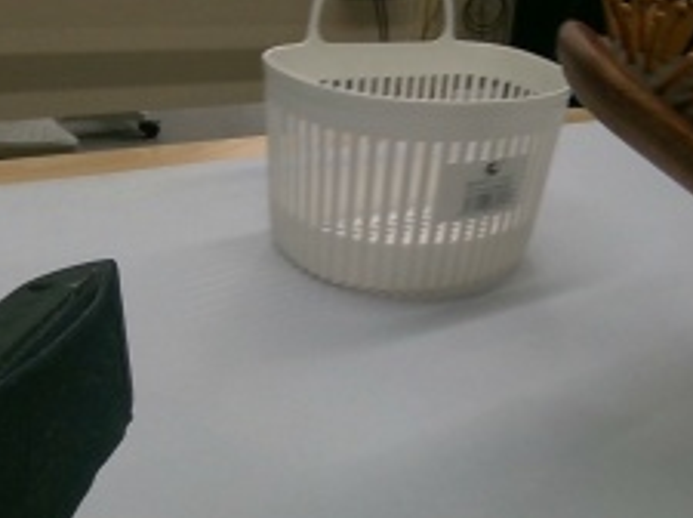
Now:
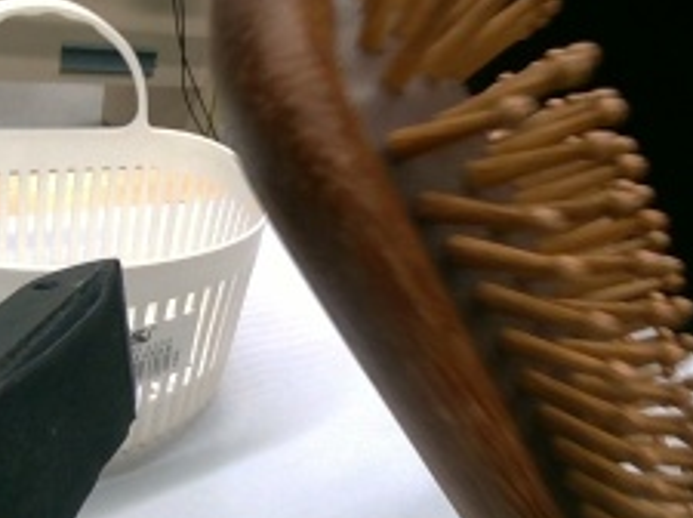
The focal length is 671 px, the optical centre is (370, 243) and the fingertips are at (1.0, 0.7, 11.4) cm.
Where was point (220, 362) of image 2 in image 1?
[534, 215]
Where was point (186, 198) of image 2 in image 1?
[485, 92]
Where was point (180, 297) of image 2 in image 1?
[518, 137]
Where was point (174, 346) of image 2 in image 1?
[511, 184]
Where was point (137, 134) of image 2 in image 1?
[446, 45]
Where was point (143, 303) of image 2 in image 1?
[495, 137]
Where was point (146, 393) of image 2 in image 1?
[489, 224]
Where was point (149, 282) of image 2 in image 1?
[500, 118]
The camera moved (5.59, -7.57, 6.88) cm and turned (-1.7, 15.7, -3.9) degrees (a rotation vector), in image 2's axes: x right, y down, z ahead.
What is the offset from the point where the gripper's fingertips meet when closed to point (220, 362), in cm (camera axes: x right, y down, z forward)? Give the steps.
In image 1: (534, 215)
Lens distortion: small
Without the rotation = (534, 215) rotated by (1.7, -15.7, 3.9) degrees = (349, 201)
Parallax in y = 201 − 362 = -161 px
Pixels from centre = 201 − 243 = -42 px
Depth = (focal length × move down − pixels from centre × move ahead) / parallax = (671 × (-7.57) − (-42) × 6.88) / (-161) = (-5079.47 − (-288.96)) / (-161) = -4790.51 / (-161) = 29.8 cm
Right of the camera = (x − centre x) × depth / focal length = (220 − 370) × 29.8 / 671 = -6.7 cm
Down from the camera = (y − centre y) × depth / focal length = (362 − 243) × 29.8 / 671 = 5.3 cm
From the fingertips = (right, down, depth) − fingertips = (-6.7, 5.3, 29.8) − (1.0, 0.7, 11.4) = (-7.7, 4.6, 18.4) cm
Would closing now pinch that exact spot? no
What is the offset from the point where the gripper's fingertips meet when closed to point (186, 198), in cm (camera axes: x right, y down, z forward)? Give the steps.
In image 1: (485, 92)
Lens distortion: small
Without the rotation = (485, 92) rotated by (1.7, -15.7, 3.9) degrees = (311, 75)
Parallax in x = 311 − 186 = 125 px
Pixels from centre = 311 − 370 = -59 px
Depth = (focal length × move right − pixels from centre × move ahead) / parallax = (671 × 5.59 − (-59) × 6.88) / 125 = (3750.89 − (-405.92)) / 125 = 4156.81 / 125 = 33.3 cm
Right of the camera = (x − centre x) × depth / focal length = (186 − 370) × 33.3 / 671 = -9.1 cm
Down from the camera = (y − centre y) × depth / focal length = (198 − 243) × 33.3 / 671 = -2.2 cm
From the fingertips = (right, down, depth) − fingertips = (-9.1, -2.2, 33.3) − (1.0, 0.7, 11.4) = (-10.1, -2.9, 21.9) cm
Would closing now pinch that exact spot? no
